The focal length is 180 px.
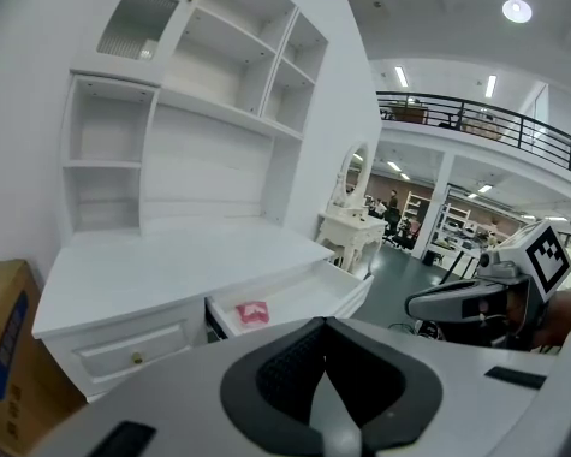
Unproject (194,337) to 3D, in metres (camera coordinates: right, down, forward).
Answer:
(-0.260, 0.294, 0.448)

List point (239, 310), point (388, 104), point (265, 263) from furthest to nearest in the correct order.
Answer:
point (388, 104)
point (265, 263)
point (239, 310)

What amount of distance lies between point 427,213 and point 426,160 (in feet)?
6.185

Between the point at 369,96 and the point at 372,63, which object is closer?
the point at 369,96

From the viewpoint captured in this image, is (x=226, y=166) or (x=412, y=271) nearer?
(x=226, y=166)

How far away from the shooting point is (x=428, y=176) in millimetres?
4178

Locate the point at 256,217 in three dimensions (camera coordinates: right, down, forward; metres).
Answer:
(-0.186, -0.073, 1.181)

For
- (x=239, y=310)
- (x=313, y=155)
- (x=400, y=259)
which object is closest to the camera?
(x=239, y=310)

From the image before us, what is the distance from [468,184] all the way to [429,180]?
1153 mm

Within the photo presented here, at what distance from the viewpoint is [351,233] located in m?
1.567

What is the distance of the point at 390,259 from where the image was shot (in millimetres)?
3042

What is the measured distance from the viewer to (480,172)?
2799 mm

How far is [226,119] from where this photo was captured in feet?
2.691

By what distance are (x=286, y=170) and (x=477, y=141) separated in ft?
13.860

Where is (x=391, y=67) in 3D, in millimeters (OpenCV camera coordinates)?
(2765, -4645, 3584)

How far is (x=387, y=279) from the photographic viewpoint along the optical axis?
2.282 meters

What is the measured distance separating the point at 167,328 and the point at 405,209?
5582 mm

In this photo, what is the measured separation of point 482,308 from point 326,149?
5.194 ft

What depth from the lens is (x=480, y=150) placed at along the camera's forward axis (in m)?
2.217

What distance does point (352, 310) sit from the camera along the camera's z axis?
0.640 m

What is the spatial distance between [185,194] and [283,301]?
0.690 m

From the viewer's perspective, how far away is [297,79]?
832 millimetres

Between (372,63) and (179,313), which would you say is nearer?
(179,313)
